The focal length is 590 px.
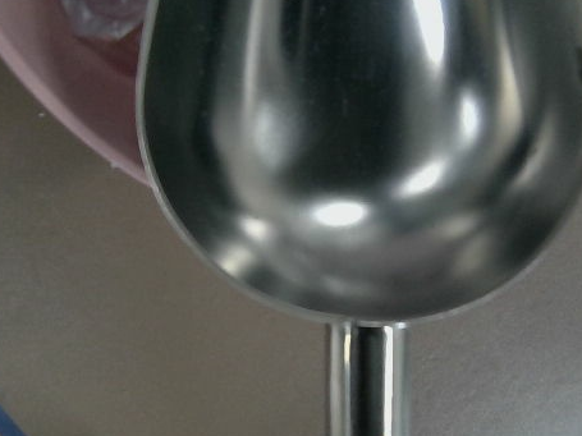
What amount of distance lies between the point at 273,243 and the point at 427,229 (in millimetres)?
34

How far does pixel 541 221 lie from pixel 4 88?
0.657ft

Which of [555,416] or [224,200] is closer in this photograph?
[224,200]

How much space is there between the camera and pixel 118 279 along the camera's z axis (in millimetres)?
266

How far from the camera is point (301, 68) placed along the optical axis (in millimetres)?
126

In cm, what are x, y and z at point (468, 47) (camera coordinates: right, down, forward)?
(3.8, -3.6, 12.6)

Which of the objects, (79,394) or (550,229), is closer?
(550,229)

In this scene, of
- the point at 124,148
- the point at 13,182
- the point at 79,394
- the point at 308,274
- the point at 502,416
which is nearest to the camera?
the point at 308,274

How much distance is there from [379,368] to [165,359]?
0.203m

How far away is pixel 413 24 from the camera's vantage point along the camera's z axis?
0.406 ft

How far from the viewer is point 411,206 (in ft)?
0.421

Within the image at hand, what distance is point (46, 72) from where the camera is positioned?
0.145m

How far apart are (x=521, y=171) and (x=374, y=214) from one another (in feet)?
0.114

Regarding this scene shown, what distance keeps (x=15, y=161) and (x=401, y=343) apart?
19.4 cm

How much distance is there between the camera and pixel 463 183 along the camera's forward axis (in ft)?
0.426

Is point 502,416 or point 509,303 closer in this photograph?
point 509,303

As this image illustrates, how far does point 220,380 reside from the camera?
11.52 inches

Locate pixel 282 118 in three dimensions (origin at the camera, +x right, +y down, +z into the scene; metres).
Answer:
(-0.002, -0.021, 0.127)

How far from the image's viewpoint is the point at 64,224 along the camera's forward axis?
0.254m

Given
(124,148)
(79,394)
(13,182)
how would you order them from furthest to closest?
(79,394)
(13,182)
(124,148)

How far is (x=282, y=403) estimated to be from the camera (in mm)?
303

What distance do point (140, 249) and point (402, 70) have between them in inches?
6.68

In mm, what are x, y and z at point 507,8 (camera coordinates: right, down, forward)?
(46, -45, 127)
